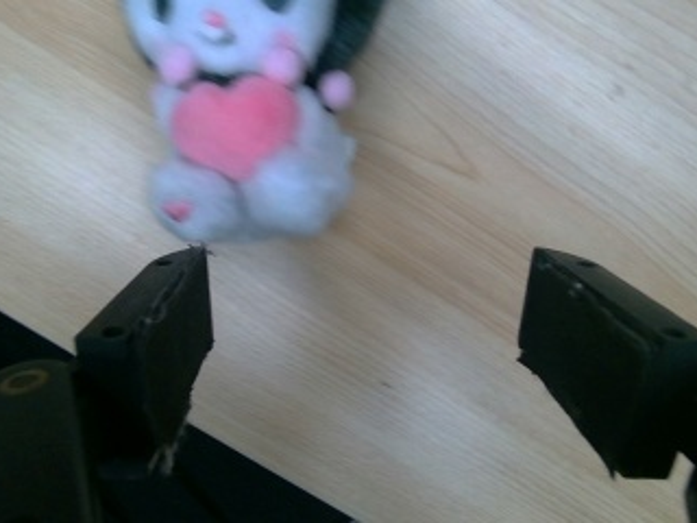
measured depth of the surface at (227,378) (inches): 6.9
the surface at (643,138) camera range (inches): 6.4
nearer item, the surface at (44,140) vs the surface at (286,142): surface at (286,142)
the surface at (284,467) observed depth (inches): 7.1
depth reading for the surface at (689,103) (inches): 6.3
camera-to-surface at (147,260) distance (inches): 6.6
